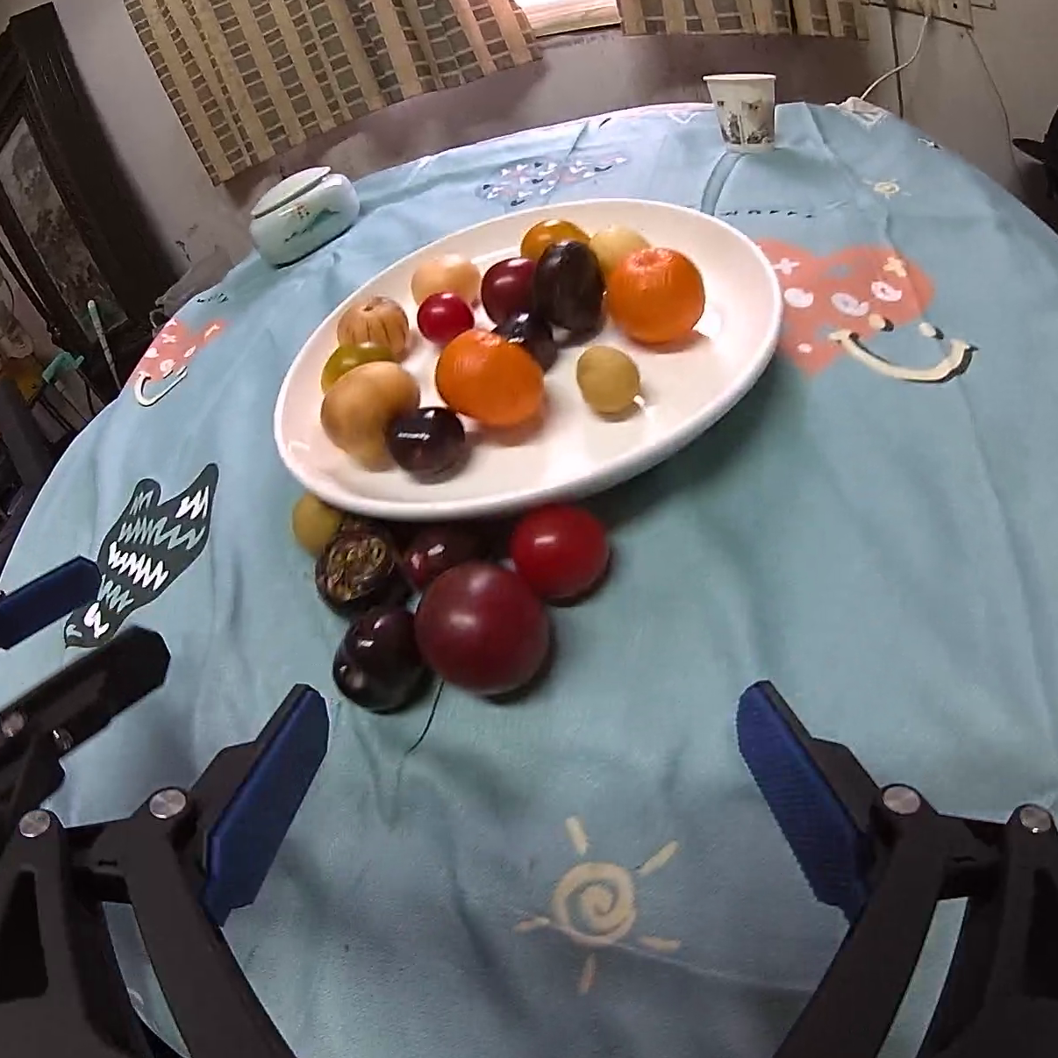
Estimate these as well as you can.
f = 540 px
The arm sets a ruler down so it separates the small yellow fruit seen at (316, 520) from the red fruit seen at (482, 627). Which side of the ruler is the red fruit seen at (482, 627) on in the image, right or left? Answer: right
If the tan round fruit seen at (609, 378) slides left in the image, does the sideways gap between it and the red tomato seen at (443, 314) get smaller? Answer: yes
Starting a slow upward pan at the bottom of the picture, which would a viewer see before the other: the red tomato seen at (443, 314) or the red fruit seen at (482, 627)? Answer: the red fruit
Is the red fruit seen at (482, 627)'s center x pixel coordinate less than the small yellow fruit seen at (316, 520)'s? Answer: no
If the red tomato seen at (443, 314) drifted to the left in the image, would it gain clearance from the tan round fruit seen at (609, 378)? Answer: yes
With two side-by-side cameras at this spot, which would have the smaller pixel offset between views: the red fruit seen at (482, 627) or the red tomato seen at (443, 314)? Answer: the red tomato
